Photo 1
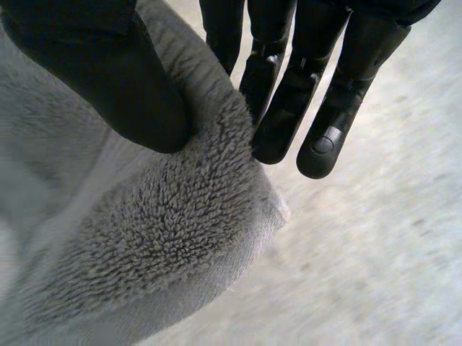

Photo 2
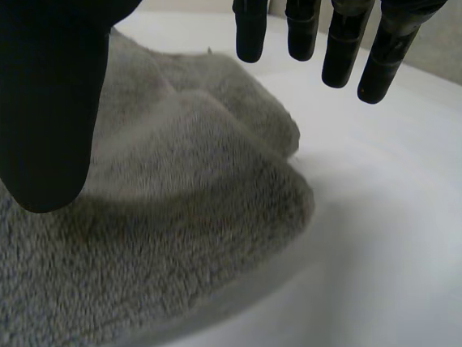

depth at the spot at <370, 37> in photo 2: 651 mm
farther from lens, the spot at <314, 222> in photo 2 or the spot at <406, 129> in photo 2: the spot at <406, 129> in photo 2
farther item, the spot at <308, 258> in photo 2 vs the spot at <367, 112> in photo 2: the spot at <367, 112> in photo 2
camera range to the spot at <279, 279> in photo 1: 505 mm
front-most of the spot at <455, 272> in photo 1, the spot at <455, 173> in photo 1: the spot at <455, 272> in photo 1
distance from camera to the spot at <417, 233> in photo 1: 567 mm
